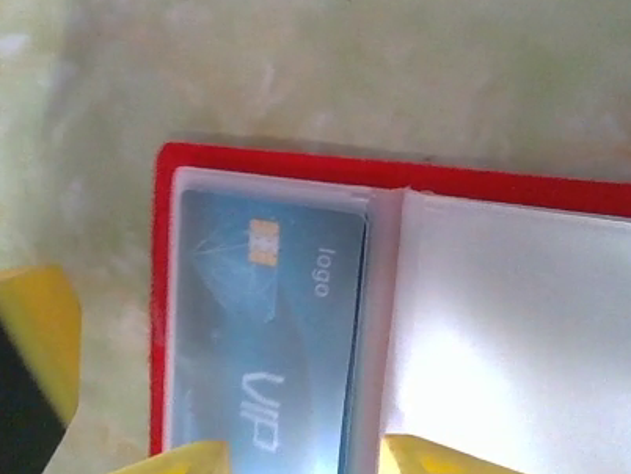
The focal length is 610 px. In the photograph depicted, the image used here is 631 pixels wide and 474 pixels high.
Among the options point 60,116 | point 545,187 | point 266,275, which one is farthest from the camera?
point 60,116

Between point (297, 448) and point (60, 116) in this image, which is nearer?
point (297, 448)

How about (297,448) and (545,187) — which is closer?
(545,187)

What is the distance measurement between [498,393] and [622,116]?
0.06 meters

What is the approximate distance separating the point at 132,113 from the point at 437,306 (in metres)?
0.11

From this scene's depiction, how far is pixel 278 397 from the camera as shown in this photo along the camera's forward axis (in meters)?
0.15

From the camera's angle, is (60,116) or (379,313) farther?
(60,116)

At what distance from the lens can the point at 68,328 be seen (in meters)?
0.14

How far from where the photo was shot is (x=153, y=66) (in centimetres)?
17.6

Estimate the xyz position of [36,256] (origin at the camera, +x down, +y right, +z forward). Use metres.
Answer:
(0.007, -0.098, 0.211)

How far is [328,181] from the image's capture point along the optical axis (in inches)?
5.83

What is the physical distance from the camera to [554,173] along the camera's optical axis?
0.13 meters

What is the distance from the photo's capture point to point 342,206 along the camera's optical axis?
0.14 metres

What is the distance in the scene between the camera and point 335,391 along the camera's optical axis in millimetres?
146

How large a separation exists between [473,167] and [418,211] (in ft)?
0.05

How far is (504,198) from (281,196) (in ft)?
0.17

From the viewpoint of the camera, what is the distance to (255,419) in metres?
0.16

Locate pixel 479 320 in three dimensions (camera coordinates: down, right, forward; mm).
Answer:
(18, 34, 130)

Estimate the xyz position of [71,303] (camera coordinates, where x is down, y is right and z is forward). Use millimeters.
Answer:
(16, -60, 148)

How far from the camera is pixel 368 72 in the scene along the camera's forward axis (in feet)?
0.47

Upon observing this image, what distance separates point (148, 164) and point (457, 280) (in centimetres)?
9.9

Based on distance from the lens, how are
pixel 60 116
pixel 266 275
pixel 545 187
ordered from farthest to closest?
pixel 60 116, pixel 266 275, pixel 545 187

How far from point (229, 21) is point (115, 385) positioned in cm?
12.0
